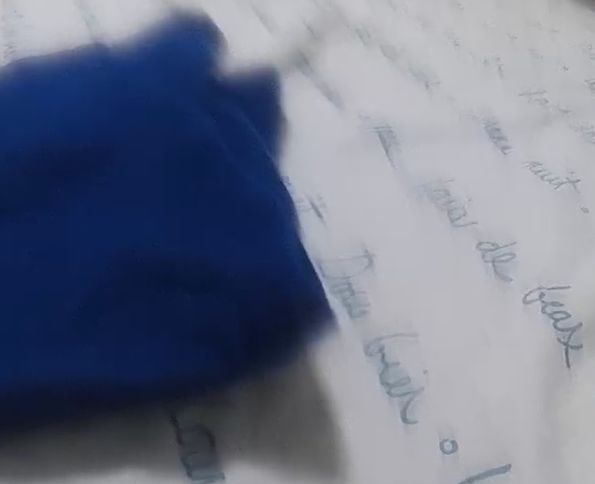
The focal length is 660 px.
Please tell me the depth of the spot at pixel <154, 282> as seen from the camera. 17.8 cm.
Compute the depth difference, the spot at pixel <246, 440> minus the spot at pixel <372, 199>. -11.0 cm.
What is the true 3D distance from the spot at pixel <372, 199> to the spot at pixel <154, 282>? 13.1 cm.
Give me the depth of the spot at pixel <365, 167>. 30.8 cm.
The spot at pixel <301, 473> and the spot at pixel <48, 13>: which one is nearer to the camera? The spot at pixel <301, 473>.
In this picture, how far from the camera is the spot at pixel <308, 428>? 17.9 cm.
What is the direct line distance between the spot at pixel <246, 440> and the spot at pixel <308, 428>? 1.8 cm.
